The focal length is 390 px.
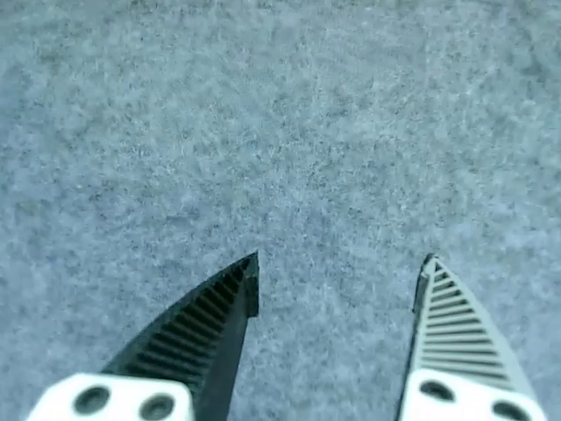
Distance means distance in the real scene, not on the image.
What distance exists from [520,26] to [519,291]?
10.8 centimetres

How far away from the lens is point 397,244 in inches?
5.97

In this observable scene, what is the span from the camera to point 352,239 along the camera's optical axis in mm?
152

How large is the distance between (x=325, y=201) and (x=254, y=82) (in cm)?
5.7

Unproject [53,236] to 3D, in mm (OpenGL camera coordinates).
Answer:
(-89, -10, -155)

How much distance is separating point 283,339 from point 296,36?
12.2 centimetres

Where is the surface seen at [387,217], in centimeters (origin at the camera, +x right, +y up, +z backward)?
(4.1, -0.3, -15.3)

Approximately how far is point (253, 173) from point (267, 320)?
0.057 metres

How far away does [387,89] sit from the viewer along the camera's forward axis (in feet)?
0.527

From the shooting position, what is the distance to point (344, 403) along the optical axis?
0.474 feet

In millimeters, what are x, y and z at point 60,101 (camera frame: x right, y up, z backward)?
(-90, 45, -163)

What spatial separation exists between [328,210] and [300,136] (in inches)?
1.25

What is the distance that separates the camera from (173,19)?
16.7cm

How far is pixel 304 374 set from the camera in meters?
0.146

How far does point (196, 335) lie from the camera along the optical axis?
0.309 feet

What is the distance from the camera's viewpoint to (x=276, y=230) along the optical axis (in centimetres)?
15.3

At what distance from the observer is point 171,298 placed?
0.495 feet

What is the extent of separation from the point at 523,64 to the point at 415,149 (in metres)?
0.058
